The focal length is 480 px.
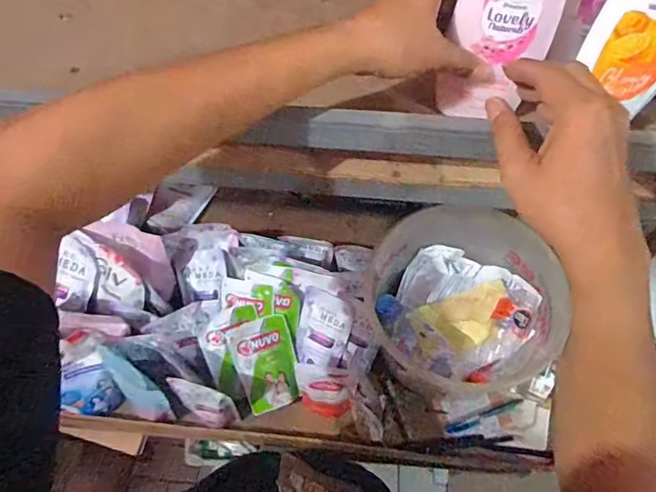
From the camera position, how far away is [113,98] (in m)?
0.279

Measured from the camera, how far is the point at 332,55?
34.5 cm

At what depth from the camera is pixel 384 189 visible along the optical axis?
465mm

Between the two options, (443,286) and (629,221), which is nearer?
(629,221)

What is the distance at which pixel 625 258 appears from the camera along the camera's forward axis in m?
0.295

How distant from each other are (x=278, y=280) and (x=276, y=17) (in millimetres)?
375

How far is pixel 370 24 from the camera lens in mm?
348

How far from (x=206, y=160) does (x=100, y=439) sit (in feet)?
1.897

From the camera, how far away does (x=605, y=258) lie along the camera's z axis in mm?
296

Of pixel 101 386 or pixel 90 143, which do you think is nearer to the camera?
pixel 90 143

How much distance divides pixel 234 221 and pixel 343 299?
1.074ft

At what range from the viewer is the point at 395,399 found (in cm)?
75.5

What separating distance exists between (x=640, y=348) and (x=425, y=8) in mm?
282

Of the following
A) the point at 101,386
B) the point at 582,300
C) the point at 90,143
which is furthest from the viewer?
the point at 101,386

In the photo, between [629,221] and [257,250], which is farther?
[257,250]

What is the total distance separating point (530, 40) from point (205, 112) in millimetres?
261

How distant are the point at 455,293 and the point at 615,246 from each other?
18.24 inches

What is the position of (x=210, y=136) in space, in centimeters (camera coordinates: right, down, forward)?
(-8.0, -7.5, 33.1)

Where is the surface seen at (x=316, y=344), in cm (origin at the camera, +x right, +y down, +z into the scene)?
(-1.7, 15.2, 75.0)

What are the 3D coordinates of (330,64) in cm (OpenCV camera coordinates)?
(0.2, -13.1, 34.7)

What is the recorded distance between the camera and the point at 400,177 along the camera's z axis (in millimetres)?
448

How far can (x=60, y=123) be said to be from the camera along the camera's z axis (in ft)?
0.893

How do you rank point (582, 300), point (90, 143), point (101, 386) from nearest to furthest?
1. point (90, 143)
2. point (582, 300)
3. point (101, 386)
